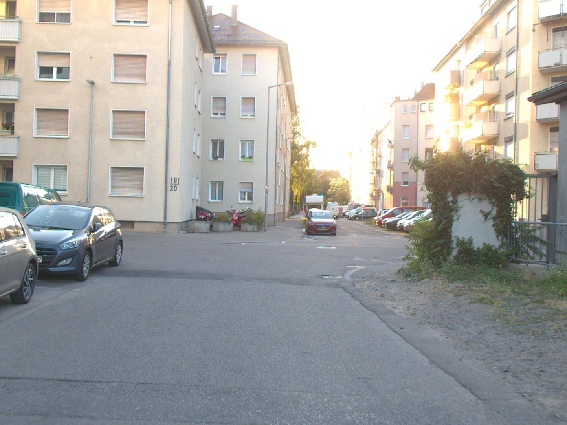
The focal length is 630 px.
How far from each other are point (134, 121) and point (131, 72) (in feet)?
7.83

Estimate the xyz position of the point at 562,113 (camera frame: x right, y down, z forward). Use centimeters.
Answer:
(630, -213, 1459)

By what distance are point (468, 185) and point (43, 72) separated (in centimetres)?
2606

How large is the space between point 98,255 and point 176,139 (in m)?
17.0

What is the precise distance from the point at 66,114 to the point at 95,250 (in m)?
21.2

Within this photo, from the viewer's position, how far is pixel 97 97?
105 feet

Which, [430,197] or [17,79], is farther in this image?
[17,79]

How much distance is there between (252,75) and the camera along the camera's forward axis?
48968 millimetres

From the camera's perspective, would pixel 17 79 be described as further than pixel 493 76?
No

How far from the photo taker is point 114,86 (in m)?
31.9

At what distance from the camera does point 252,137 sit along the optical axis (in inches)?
1916

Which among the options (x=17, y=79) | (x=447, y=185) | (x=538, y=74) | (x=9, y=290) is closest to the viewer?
(x=9, y=290)

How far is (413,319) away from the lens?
9.63 meters

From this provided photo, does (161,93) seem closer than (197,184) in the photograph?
Yes

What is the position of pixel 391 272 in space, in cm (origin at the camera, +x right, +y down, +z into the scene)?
(262, 139, 1552)

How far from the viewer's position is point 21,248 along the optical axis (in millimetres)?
9135

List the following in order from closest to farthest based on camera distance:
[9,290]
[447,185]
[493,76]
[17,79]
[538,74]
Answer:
[9,290] < [447,185] < [17,79] < [538,74] < [493,76]

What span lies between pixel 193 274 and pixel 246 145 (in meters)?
35.2

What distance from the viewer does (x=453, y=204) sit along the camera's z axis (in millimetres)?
14634

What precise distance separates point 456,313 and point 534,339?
2.26 metres

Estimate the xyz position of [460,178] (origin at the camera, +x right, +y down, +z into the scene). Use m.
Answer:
(3.95, -0.72, 14.35)

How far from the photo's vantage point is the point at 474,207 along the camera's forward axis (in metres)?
14.7

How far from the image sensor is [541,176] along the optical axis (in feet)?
49.1
